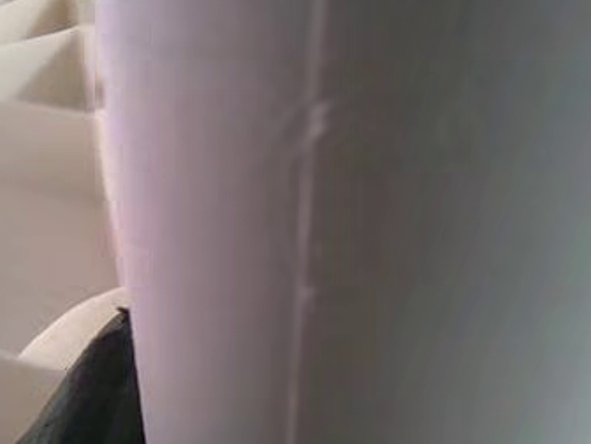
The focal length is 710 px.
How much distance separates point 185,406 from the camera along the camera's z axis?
0.174 feet

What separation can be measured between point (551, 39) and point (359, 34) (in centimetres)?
1.1

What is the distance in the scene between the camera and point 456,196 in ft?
0.153

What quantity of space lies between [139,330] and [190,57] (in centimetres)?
2.2

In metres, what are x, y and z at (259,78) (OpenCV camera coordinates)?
(-0.002, -0.009, 0.046)

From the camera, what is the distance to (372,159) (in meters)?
0.046

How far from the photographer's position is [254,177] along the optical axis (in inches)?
1.92

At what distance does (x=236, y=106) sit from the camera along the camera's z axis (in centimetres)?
4.7

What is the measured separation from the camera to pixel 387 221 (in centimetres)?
4.8

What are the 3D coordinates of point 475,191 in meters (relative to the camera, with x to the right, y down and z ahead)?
(0.012, -0.002, 0.046)

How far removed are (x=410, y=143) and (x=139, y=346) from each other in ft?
0.090

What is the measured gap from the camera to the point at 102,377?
0.225 ft

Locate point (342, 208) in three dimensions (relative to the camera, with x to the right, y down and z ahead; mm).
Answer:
(3, -1, 48)

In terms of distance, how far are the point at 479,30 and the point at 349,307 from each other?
20mm

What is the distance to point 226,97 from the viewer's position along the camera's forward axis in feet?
0.155

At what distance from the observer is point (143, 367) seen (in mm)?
57
